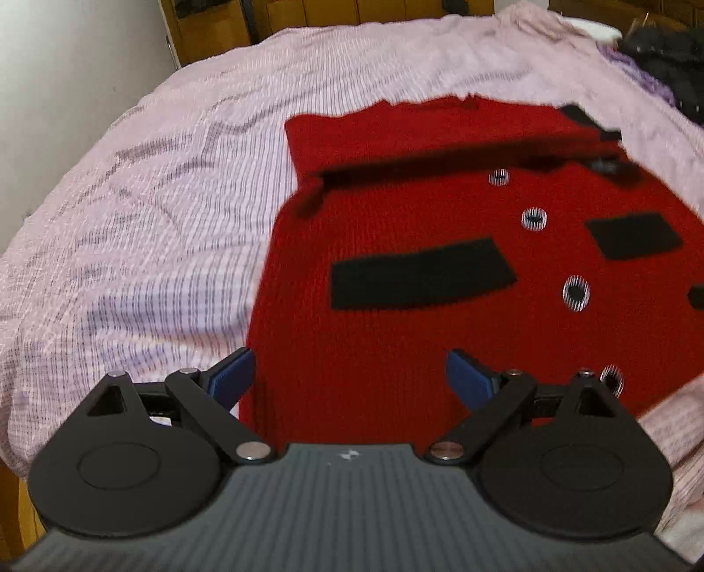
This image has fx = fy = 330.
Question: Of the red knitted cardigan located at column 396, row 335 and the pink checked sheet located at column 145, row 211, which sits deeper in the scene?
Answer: pink checked sheet

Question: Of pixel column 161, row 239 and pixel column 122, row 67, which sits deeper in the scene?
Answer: pixel column 122, row 67

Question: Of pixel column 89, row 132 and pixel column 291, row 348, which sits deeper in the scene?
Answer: pixel column 89, row 132

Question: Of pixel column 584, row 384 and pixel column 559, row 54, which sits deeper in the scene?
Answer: pixel column 559, row 54

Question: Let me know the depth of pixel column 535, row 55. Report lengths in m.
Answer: 0.609

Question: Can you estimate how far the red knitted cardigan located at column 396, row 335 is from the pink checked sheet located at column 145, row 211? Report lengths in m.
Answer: 0.343

